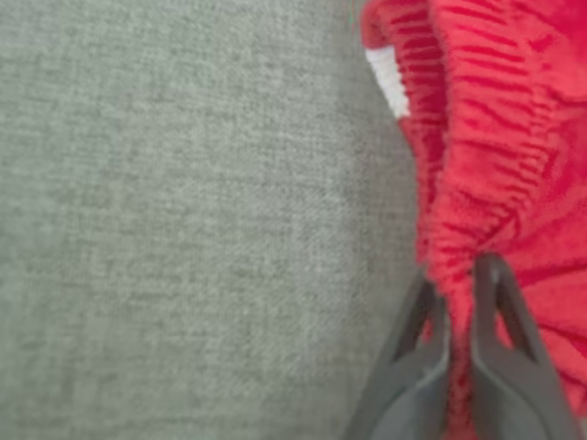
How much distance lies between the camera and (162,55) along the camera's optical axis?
0.12m

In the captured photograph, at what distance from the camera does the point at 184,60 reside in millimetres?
119

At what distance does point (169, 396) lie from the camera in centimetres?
9.8

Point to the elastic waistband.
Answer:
[478,70]

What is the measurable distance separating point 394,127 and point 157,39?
0.154 ft

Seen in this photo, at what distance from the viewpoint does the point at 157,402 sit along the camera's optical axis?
97mm

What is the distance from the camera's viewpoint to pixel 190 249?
4.17 inches

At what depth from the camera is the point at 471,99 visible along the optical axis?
0.10 m

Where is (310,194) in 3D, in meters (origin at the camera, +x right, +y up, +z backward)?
(0.003, 0.005, -0.112)

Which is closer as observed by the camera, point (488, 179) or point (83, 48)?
point (488, 179)

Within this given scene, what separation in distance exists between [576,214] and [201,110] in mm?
74

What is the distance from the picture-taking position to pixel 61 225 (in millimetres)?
105

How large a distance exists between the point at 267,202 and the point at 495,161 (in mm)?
41

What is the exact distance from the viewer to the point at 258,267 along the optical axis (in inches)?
4.19

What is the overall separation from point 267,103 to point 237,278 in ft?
0.11

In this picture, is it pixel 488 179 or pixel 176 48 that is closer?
pixel 488 179

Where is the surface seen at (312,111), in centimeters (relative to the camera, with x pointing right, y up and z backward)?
(0.4, 2.1, -11.9)
